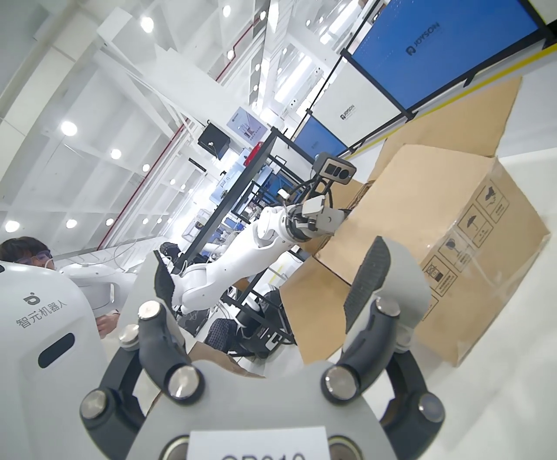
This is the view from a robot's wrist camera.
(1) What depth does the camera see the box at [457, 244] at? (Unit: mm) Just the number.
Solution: 249
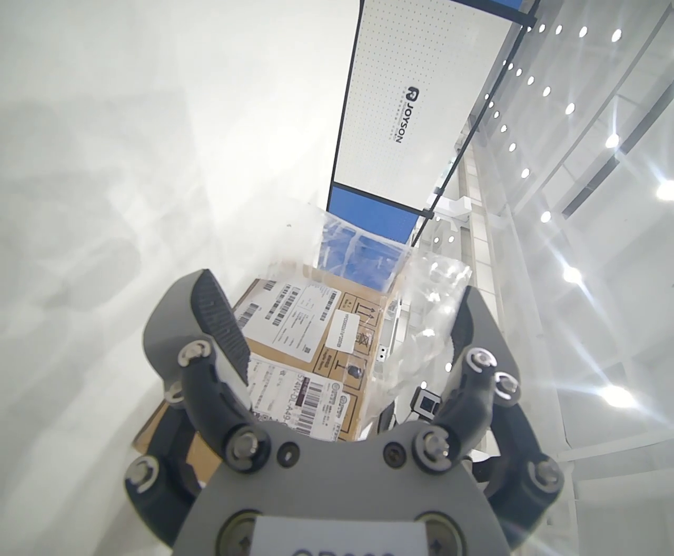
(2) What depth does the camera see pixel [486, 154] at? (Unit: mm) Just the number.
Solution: 8313
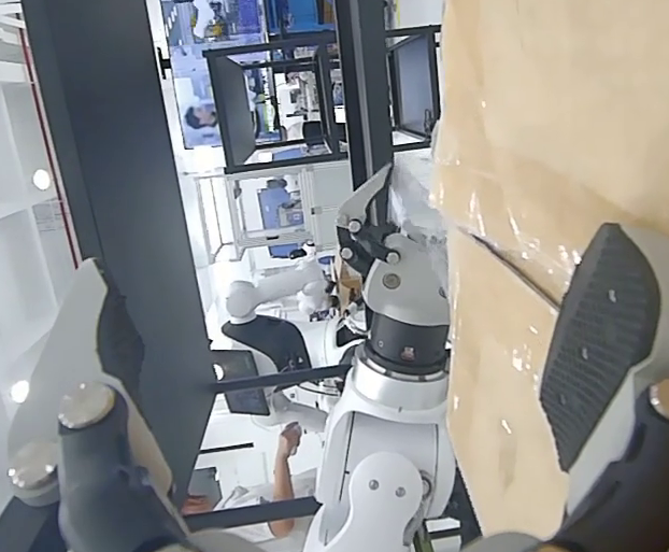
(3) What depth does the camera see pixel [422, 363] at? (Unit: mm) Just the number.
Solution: 360
